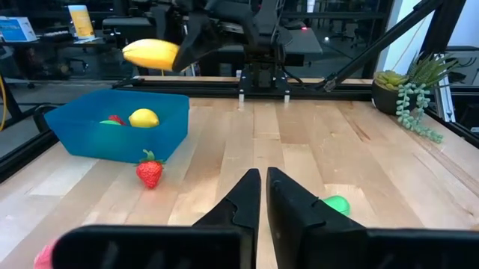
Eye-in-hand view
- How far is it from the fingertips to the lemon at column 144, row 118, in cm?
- Distance from the fingertips to the lemon at column 144, row 118: 34.4 cm.
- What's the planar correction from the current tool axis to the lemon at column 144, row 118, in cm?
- Go 17.4 cm to the left and 5.3 cm down.
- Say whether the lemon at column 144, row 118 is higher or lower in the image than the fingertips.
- In the image, the lemon at column 144, row 118 appears higher than the fingertips.
